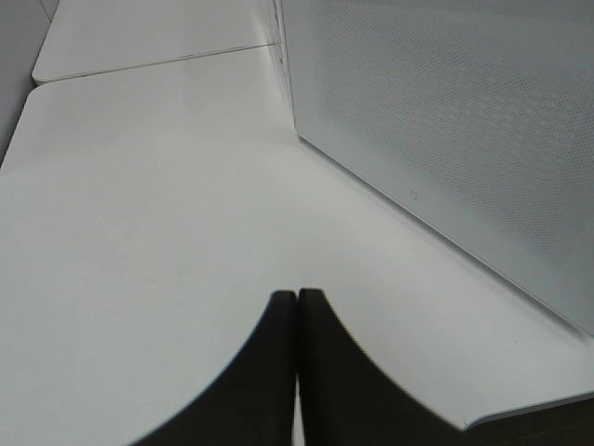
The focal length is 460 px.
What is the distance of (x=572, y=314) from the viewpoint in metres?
0.346

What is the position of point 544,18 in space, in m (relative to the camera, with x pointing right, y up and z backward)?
(0.129, 0.107, -0.239)

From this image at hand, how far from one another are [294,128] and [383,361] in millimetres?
294

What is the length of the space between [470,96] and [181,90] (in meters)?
0.419

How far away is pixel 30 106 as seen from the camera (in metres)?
0.617

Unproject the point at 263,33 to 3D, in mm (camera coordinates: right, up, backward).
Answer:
(-52, 288, -691)

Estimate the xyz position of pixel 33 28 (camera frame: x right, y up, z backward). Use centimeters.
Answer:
(-41.3, 30.5, -71.2)

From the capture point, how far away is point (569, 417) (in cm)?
32.5

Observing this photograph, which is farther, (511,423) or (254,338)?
(511,423)

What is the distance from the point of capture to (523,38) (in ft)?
0.832

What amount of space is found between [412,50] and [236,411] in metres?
0.308

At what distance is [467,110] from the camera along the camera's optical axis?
0.311 m

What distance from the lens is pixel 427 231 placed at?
16.70 inches

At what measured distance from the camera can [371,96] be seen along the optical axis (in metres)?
0.385

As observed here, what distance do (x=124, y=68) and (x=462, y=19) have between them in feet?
1.736

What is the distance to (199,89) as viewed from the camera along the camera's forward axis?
60.8cm

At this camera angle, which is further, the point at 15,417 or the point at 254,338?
the point at 15,417

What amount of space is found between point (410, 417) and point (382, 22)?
0.319 meters

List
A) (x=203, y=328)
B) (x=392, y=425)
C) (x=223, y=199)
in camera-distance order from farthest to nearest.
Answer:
(x=223, y=199) > (x=203, y=328) > (x=392, y=425)

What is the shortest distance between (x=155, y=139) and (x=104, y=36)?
300 mm

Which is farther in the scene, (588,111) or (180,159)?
(180,159)

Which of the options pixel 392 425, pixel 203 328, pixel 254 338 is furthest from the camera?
pixel 203 328

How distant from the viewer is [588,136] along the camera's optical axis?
255 millimetres
